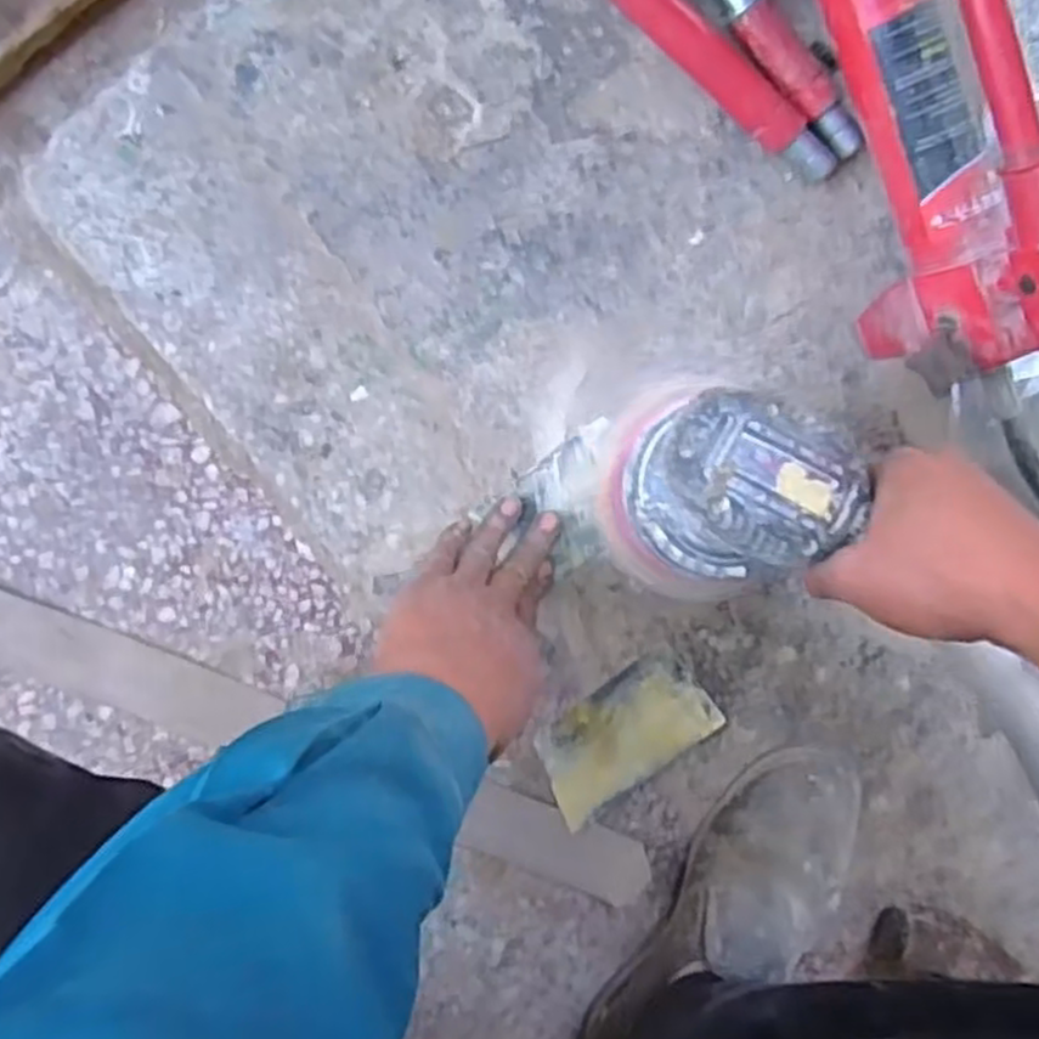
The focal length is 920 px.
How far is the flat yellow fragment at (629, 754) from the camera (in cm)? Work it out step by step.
Opposite edges: (552, 799), (705, 690)
Actual size: about 13.0 cm
Size in the image = sqrt((705 - 552)^2 + (799 - 690)^2) = 188 px
Depth = focal length * actual size / size in the image = 920 * 13.0 / 188 = 63.6 cm
